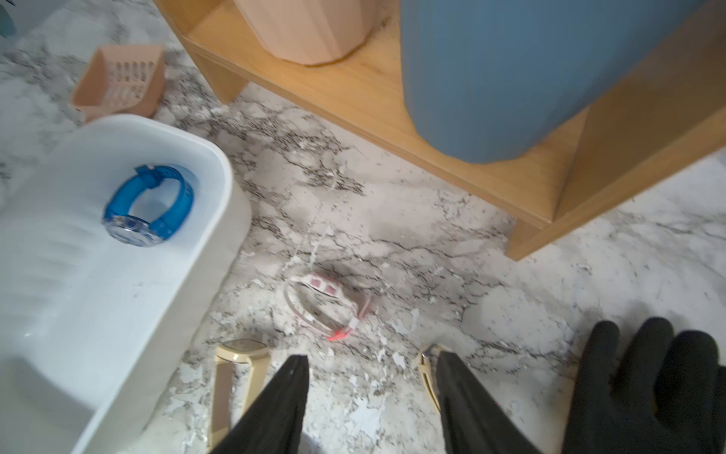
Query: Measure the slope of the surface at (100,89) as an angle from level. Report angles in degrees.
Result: 35 deg
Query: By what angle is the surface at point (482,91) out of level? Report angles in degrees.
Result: 90 deg
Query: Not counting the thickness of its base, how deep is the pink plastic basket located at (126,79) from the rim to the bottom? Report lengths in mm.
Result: 21 millimetres
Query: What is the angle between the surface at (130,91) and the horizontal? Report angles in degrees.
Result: 5 deg
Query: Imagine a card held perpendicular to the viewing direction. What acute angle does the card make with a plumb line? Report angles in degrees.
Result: 69 deg
